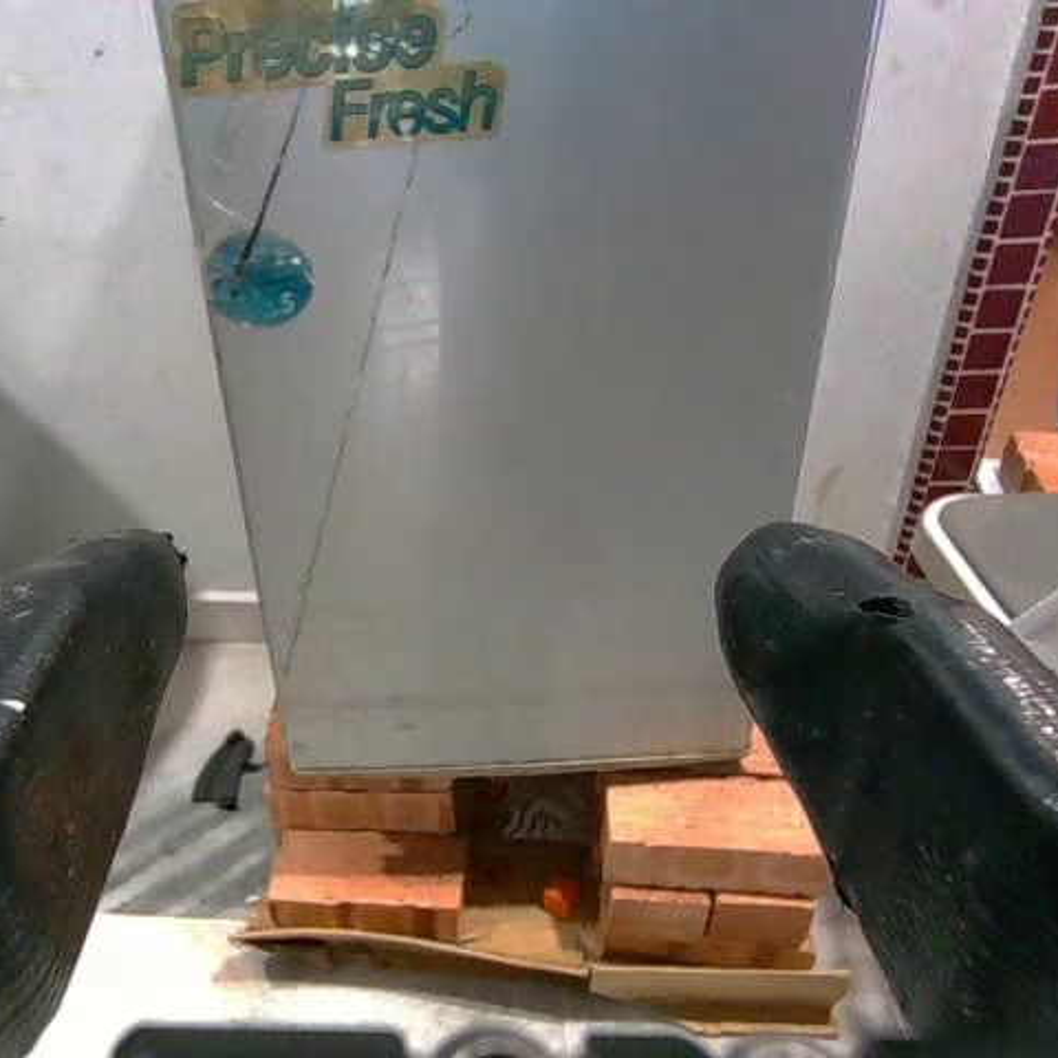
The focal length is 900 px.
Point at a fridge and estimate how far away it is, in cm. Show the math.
Location: (591, 307)
Edges: (223, 386), (812, 386)
Size in pixels = 812 - 223 = 589 px
True size ~ 44.1 cm
Distance from the camera = focal length * true size / size in pixels = 900 * 44.1 / 589 = 67.4 cm
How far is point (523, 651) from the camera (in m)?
0.79
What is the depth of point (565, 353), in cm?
64.9
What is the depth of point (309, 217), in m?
0.60
